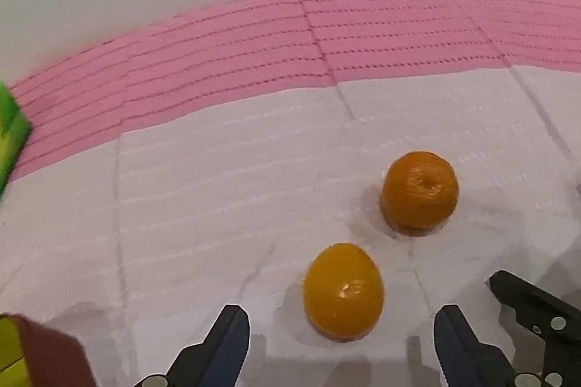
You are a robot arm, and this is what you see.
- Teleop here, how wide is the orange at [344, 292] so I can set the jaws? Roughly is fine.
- Roughly 0.03 metres.
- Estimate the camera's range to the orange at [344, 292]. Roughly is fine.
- It's about 0.14 metres away.
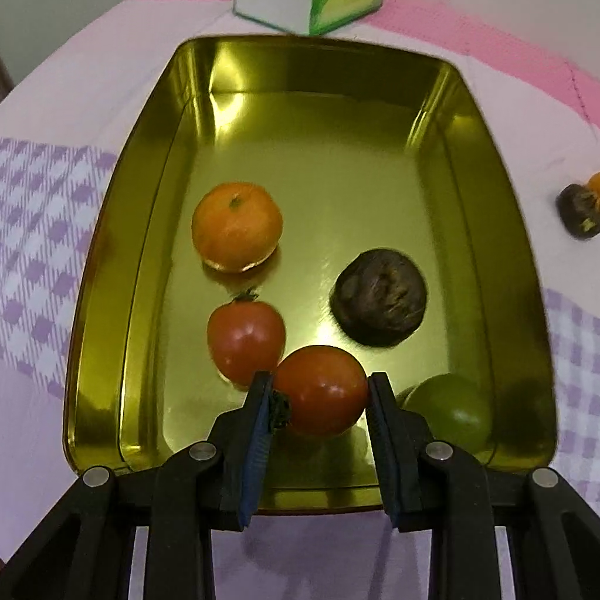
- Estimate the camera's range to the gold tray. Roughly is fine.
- It's about 0.21 metres away.
